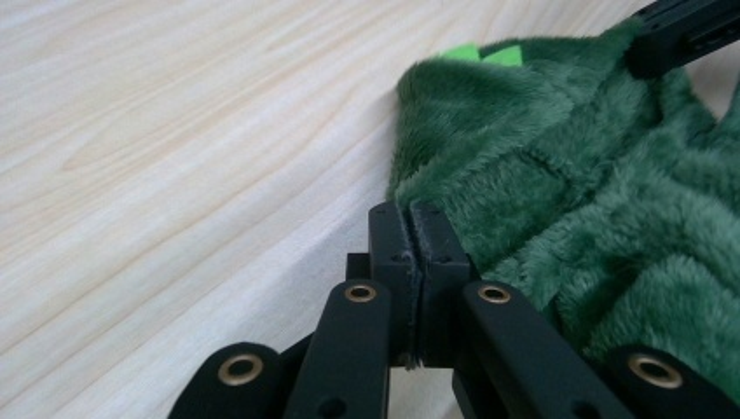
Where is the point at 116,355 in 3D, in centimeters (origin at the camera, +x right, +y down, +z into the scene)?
(-7.4, 4.2, 10.9)

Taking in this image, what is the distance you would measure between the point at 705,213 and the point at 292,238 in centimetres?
13.4

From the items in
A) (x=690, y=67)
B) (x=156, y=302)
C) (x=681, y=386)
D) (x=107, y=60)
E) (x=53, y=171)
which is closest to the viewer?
(x=681, y=386)

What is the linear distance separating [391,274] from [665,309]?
67 millimetres

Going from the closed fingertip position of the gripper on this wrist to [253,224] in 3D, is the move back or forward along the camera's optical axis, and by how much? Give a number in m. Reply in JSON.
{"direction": "forward", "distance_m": 0.021}

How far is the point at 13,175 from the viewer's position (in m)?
0.137

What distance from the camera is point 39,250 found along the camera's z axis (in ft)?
0.406

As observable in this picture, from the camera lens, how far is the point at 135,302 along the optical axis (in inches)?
4.63

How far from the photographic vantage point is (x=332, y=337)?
61mm

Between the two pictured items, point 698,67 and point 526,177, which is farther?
point 698,67

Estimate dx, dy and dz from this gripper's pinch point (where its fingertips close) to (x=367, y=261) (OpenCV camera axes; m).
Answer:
(-0.010, 0.005, -0.022)

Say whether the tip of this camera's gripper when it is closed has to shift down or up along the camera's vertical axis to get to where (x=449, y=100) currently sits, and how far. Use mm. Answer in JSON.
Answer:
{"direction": "up", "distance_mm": 48}

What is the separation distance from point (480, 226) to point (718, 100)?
0.568ft

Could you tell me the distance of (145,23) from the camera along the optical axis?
188 millimetres

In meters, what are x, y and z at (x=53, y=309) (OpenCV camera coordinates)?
(-0.097, 0.030, 0.114)

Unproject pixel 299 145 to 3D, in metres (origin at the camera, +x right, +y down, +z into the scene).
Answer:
(-0.029, -0.026, 0.155)

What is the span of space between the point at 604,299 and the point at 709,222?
0.041 metres

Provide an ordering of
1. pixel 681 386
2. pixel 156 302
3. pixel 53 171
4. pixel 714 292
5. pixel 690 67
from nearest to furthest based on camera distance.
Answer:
1. pixel 681 386
2. pixel 714 292
3. pixel 156 302
4. pixel 53 171
5. pixel 690 67

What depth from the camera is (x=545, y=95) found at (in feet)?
0.432

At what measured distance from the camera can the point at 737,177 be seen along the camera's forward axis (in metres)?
0.129

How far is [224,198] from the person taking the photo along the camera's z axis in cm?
13.9

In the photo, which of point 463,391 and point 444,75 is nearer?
point 463,391

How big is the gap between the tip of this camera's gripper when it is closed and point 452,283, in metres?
0.036

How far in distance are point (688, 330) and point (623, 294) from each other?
0.56 inches

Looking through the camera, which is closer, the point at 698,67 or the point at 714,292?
the point at 714,292

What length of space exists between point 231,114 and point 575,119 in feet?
0.461

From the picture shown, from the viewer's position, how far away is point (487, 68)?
0.132 meters
